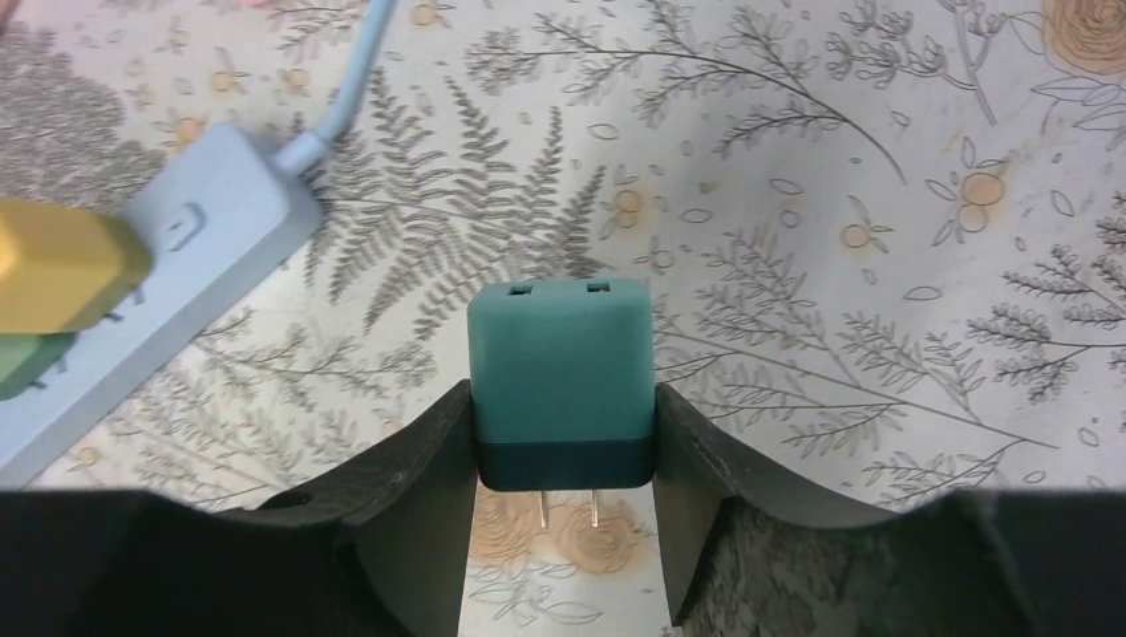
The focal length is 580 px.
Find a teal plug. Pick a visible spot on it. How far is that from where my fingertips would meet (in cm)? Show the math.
Where the fingertips would meet: at (565, 395), depth ≈ 14.9 cm
Teal plug: at (561, 332), depth ≈ 12.0 cm
Forward = object depth - fingertip depth = 12.0 - 14.9 = -2.9 cm
Right of the fingertips ≈ -0.1 cm
Down from the fingertips ≈ -1.7 cm
Straight-line distance = sqrt(forward^2 + right^2 + down^2) = sqrt((-2.9)^2 + (-0.1)^2 + (-1.7)^2) = 3.4 cm
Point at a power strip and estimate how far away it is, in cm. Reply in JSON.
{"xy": [225, 215], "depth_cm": 20.0}
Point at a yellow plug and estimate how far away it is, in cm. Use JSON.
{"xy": [76, 262], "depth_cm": 17.7}
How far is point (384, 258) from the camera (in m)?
0.221
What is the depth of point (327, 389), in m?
0.226
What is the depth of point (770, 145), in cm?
19.8
